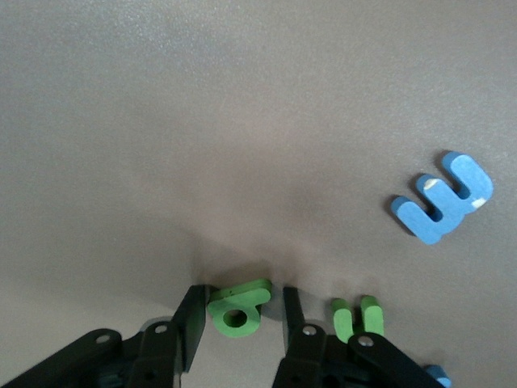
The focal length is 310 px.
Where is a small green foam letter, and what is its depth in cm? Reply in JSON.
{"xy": [237, 305], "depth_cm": 15.1}
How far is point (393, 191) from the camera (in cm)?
13.7
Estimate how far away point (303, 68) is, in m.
0.125
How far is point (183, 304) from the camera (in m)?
0.140
